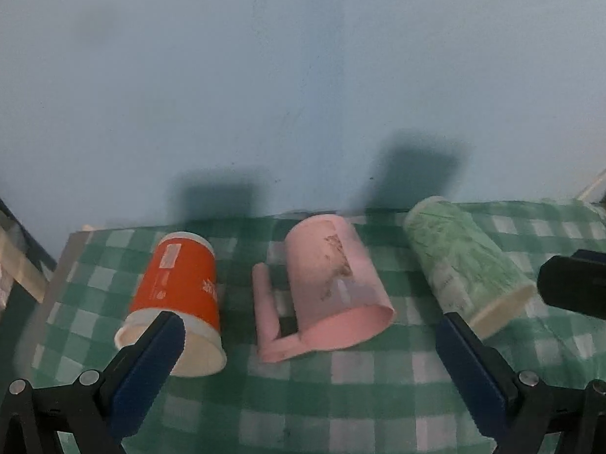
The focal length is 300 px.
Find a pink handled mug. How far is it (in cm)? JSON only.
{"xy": [343, 307], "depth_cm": 19.3}
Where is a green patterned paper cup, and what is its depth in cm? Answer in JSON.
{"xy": [474, 281], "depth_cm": 20.2}
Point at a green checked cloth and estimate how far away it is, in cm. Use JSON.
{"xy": [362, 438], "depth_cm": 18.9}
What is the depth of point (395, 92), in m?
0.241
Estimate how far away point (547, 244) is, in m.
0.305
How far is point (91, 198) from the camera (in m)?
0.306
